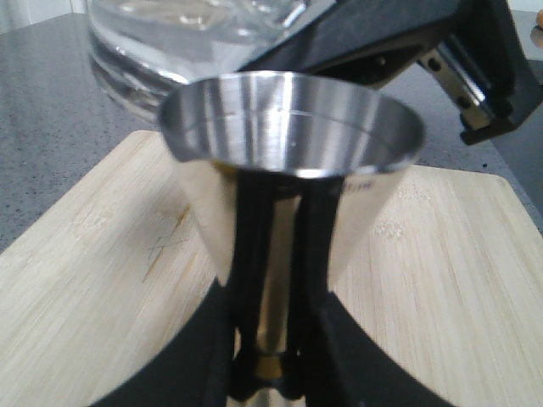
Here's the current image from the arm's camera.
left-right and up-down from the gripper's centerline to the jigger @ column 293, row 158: 0.6 centimetres to the right, then 4.2 centimetres up
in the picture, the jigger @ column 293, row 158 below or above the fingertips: above
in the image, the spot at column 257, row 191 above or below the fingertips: above
